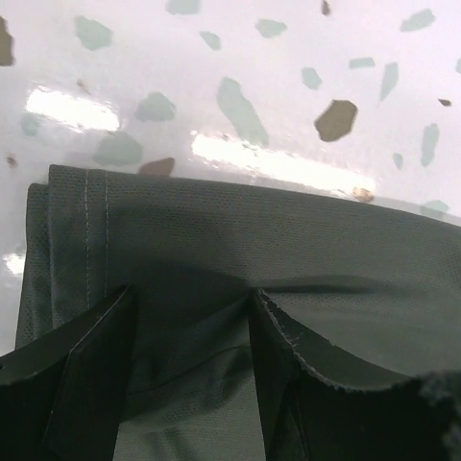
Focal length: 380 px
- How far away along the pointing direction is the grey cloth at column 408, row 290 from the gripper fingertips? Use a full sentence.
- The remaining forward travel before the fingers are even with the grey cloth is 1.4 cm.
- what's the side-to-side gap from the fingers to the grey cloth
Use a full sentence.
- Taken left-right from the claw, the grey cloth is located 9.9 cm right.
